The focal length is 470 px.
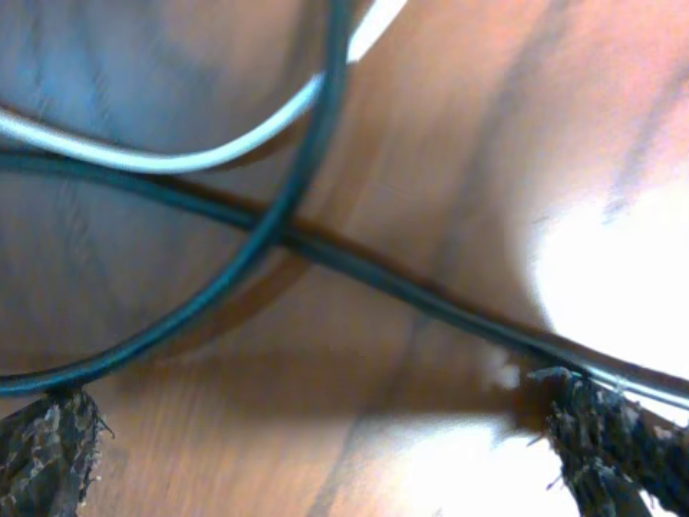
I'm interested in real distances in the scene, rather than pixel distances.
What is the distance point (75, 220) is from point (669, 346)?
12.1cm

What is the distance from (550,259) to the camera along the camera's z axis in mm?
91

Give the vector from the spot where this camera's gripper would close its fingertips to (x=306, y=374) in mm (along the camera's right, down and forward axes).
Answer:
(-2, -10, 4)

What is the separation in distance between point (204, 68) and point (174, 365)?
0.061m

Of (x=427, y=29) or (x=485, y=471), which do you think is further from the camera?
(x=485, y=471)

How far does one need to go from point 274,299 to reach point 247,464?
4.1cm

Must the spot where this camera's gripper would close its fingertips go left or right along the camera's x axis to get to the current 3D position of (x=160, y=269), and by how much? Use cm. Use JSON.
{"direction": "left", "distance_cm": 3.2}

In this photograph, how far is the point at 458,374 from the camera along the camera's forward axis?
9.7 centimetres

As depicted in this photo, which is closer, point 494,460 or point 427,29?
point 427,29

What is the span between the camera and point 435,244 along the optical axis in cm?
9.1

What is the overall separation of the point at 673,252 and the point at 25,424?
118mm

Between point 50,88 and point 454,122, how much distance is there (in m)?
0.076

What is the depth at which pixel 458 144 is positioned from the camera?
3.40 inches

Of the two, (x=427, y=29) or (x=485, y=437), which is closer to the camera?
(x=427, y=29)

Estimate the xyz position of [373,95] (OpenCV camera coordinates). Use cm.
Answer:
(0.5, -2.9, 8.4)

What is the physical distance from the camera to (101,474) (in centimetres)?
10.7

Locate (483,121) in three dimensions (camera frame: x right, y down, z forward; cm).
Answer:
(2.5, -2.5, 8.5)

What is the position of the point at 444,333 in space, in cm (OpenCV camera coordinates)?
(2.0, 1.5, 9.5)

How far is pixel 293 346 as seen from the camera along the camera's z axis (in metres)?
0.097

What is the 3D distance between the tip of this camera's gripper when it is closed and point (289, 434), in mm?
12

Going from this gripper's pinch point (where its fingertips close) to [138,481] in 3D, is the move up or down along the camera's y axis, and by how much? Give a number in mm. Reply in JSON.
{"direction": "down", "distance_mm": 19}

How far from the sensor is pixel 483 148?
3.41 inches

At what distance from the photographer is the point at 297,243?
0.091 meters

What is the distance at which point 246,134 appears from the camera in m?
0.086

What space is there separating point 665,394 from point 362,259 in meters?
0.067
